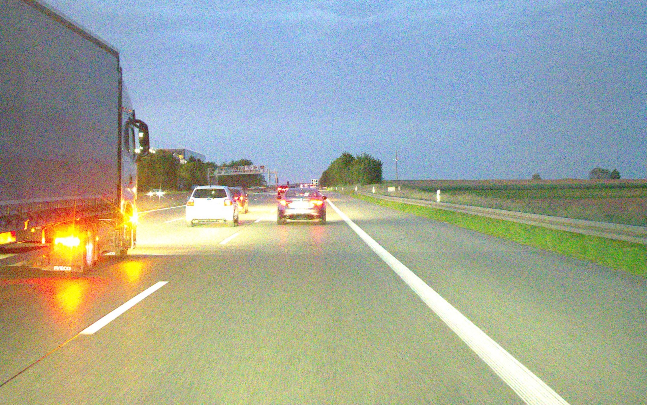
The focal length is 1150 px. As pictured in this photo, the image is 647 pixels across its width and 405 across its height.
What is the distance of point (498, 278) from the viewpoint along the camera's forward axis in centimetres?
1880

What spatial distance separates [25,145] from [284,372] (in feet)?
21.1

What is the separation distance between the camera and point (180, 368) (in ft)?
31.4

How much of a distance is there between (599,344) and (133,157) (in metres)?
13.3

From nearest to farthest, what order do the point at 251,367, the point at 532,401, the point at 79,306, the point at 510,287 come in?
the point at 532,401, the point at 251,367, the point at 79,306, the point at 510,287

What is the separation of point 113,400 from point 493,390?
9.16 ft

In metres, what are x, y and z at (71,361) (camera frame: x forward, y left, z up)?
(9.85, 2.13, -1.38)

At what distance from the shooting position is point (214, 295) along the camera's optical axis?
15.7 m

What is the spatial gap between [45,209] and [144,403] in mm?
8049

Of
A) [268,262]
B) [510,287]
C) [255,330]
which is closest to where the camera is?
[255,330]

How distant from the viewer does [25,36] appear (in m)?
14.6

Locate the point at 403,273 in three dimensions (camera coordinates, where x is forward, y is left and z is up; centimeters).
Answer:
(1957, -139, -126)

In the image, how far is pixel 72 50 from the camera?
1691 cm

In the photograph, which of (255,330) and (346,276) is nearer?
(255,330)

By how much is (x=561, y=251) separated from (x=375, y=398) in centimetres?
1855

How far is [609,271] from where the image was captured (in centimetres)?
2014

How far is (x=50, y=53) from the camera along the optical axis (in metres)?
15.9

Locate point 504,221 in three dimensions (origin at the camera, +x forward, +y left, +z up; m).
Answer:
(36.97, -5.88, -0.73)

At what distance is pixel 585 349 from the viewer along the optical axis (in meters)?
10.7

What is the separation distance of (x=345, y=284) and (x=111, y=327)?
6050 mm

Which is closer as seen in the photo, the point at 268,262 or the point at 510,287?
the point at 510,287

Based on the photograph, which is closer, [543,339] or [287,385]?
[287,385]

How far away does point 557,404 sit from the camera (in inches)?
314
